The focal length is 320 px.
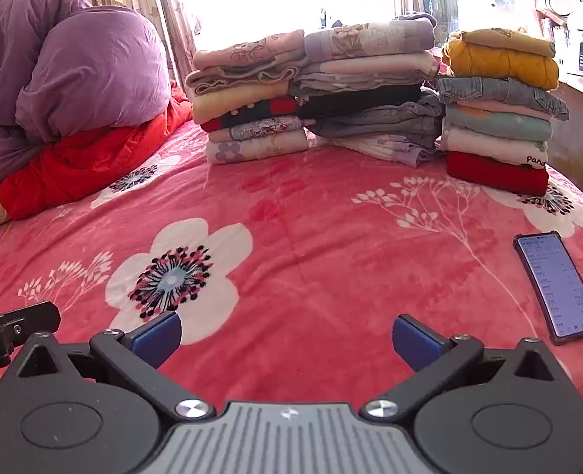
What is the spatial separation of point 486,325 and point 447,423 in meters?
0.281

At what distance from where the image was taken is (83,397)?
5.1cm

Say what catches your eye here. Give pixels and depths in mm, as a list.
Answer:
- purple duvet [53, 76]: 506 mm
- phone [558, 289]: 270 mm
- red quilt [88, 163]: 626 mm

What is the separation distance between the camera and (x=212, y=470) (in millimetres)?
40

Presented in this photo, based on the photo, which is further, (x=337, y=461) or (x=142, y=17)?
(x=142, y=17)

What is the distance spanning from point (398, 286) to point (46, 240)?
61.7cm

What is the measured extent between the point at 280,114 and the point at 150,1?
183.3 cm

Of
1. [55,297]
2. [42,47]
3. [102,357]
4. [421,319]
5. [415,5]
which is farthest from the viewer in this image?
[415,5]

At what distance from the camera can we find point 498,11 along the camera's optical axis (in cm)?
108.5

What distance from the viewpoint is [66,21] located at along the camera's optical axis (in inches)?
19.61

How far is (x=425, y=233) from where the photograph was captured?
387mm

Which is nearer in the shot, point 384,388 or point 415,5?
point 384,388

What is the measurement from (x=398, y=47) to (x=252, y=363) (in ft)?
1.541

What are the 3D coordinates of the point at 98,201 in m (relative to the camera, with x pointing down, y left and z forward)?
(-0.077, 0.410, 0.596)

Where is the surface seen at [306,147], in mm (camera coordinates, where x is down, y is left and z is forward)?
(-171, -29, 600)

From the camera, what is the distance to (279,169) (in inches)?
21.71

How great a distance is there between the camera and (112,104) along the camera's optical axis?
24.11 inches

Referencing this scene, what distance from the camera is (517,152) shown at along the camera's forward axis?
394 mm
